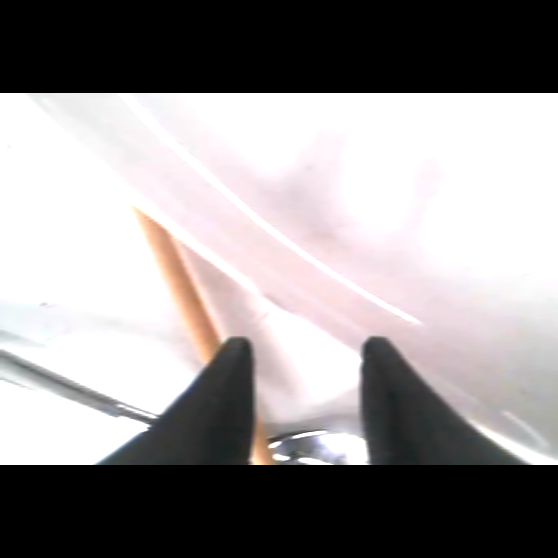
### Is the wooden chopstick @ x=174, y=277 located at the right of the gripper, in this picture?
No

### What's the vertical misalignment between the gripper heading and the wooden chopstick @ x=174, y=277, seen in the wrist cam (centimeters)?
0.9 cm up

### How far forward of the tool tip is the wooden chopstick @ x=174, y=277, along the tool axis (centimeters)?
3.4 cm

